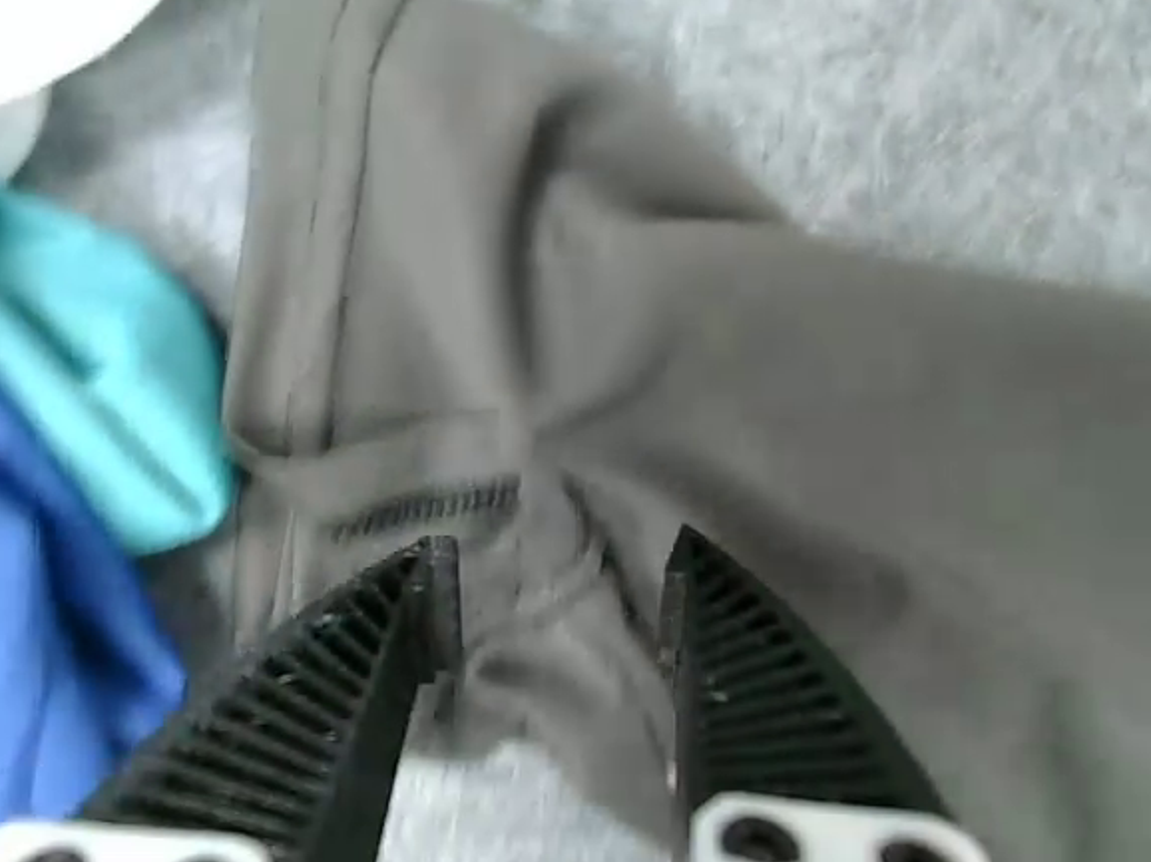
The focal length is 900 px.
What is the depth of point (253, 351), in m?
0.146
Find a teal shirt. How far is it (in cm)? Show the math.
Location: (84, 377)
Endpoints: (8, 393), (163, 264)
Span in the image = √((163 − 8)² + (393 − 264)²) = 202 px
Actual span ≈ 3.0 cm
Depth = focal length × actual span / span in the image = 900 × 3.0 / 202 = 13.4 cm
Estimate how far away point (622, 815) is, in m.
0.180
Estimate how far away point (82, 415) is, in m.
0.132
